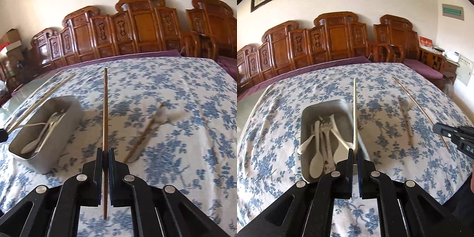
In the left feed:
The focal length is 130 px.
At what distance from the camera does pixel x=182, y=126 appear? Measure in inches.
About 9.6 in.
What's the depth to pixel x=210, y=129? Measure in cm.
Roughly 21.9 cm.
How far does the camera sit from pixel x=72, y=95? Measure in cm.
It's roughly 32.7 cm from the lens.
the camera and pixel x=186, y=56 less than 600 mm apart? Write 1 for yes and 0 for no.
0
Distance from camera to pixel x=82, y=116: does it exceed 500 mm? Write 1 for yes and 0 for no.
0
